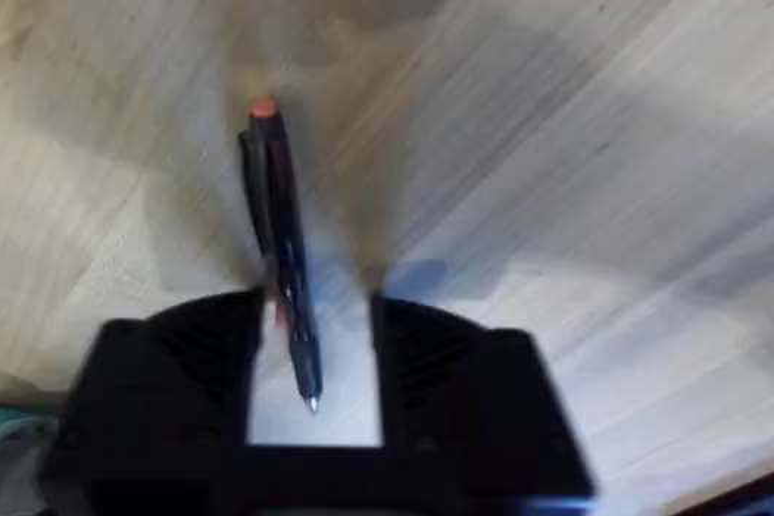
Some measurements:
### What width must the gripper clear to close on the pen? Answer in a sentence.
The pen is approximately 0.6 in in width.

